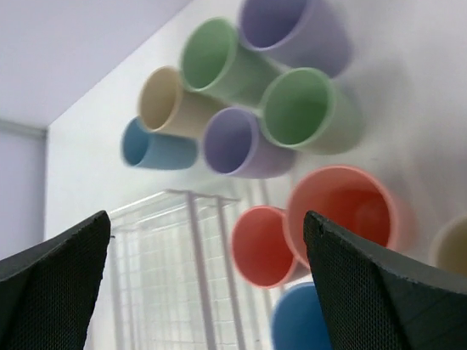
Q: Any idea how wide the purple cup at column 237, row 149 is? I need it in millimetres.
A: Something like 99 millimetres.
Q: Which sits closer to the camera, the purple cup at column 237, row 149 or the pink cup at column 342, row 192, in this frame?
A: Pretty sure it's the pink cup.
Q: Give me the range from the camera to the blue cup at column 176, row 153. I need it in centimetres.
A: The camera is 50.8 centimetres from the blue cup at column 176, row 153.
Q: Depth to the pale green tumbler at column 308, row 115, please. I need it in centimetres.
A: The pale green tumbler at column 308, row 115 sits about 39.1 centimetres away.
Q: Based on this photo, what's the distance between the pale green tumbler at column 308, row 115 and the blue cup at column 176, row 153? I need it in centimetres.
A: Around 20.8 centimetres.
